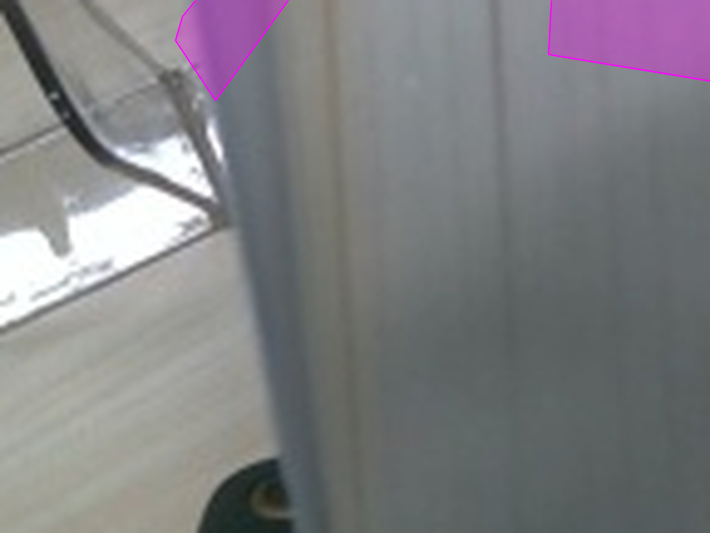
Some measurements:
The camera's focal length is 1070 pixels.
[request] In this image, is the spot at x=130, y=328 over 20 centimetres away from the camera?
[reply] Yes
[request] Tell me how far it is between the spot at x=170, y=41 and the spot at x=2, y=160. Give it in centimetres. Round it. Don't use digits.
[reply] Six centimetres
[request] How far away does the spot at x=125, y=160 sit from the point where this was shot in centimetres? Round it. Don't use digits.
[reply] Twenty-one centimetres
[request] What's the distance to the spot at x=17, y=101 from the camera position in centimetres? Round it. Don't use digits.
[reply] Thirty-two centimetres
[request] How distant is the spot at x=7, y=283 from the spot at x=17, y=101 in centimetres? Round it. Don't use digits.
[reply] Five centimetres
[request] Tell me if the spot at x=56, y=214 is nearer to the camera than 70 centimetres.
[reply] Yes
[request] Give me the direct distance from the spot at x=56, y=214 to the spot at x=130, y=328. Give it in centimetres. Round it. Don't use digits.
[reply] Four centimetres
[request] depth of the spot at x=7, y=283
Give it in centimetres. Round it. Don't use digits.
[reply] Thirty-two centimetres
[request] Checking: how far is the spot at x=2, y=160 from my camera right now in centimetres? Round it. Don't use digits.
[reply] Thirty-two centimetres
